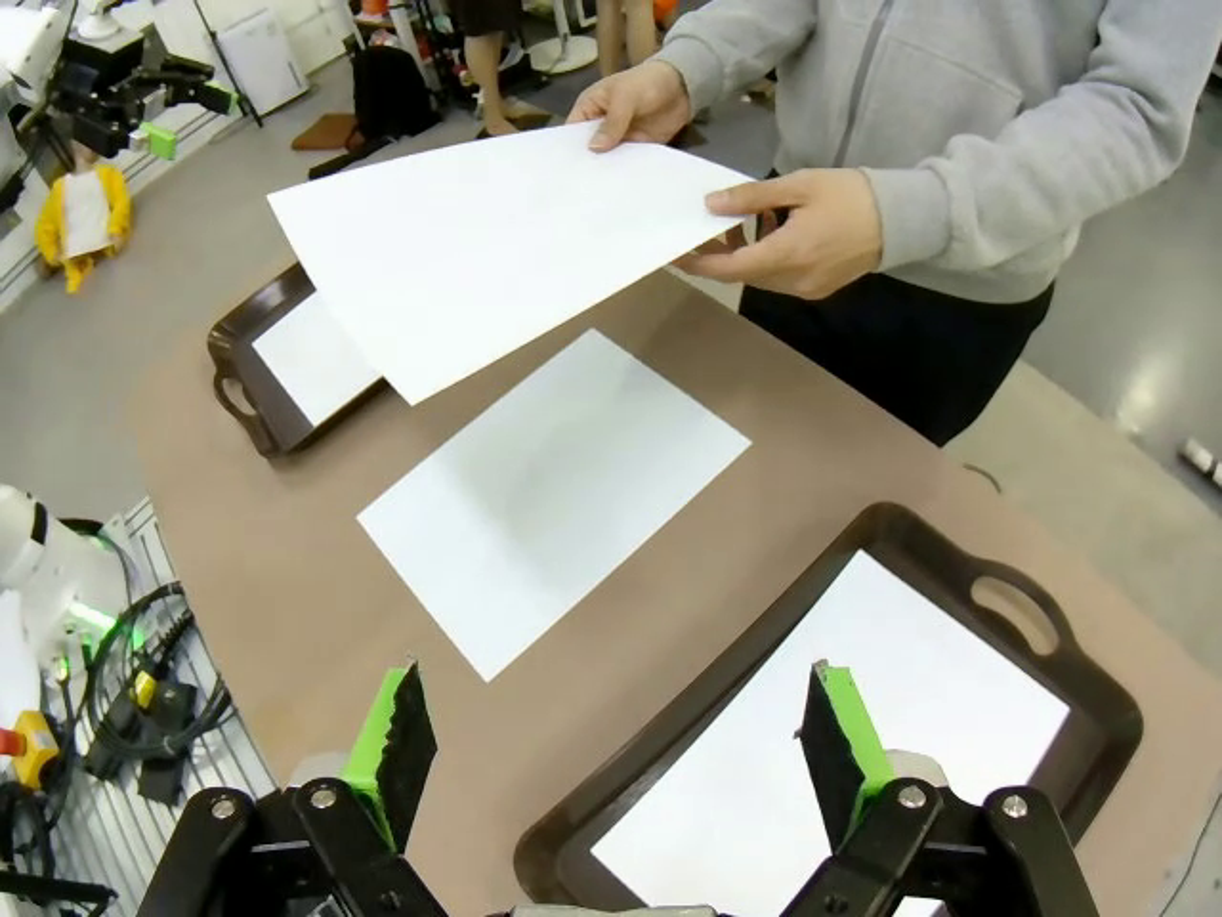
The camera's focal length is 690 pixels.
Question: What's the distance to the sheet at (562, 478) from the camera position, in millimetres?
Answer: 591 millimetres

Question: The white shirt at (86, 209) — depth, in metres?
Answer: 2.717 metres

